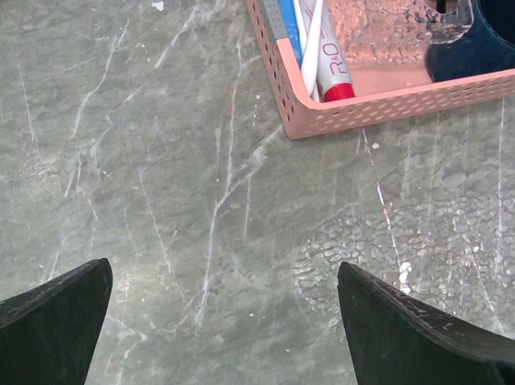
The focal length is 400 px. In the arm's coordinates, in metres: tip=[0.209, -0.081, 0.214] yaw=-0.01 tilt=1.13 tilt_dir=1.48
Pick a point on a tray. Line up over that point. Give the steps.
Tray: at (399, 94)
Where the gripper would land: (194, 297)
Offset right in the picture ≈ 0.153 m
Offset up in the picture ≈ 0.158 m
Picture right, in the arm's axes = (cos(yaw), sin(yaw)) = (cos(-0.01), sin(-0.01)) = (1.000, -0.010)
Picture up, in the arm's axes = (-sin(yaw), cos(yaw)) = (0.010, 1.000)
Move = offset right · picture right + offset up · picture up = 0.153 · (1.000, -0.010) + 0.158 · (0.010, 1.000) = (0.155, 0.156) m
New position = tip + move = (0.209, -0.081) + (0.155, 0.156) = (0.364, 0.075) m
Distance to move = √(0.155² + 0.156²) = 0.220 m
Lined up to begin with (within 0.02 m)? 0.220 ≥ 0.02, so no
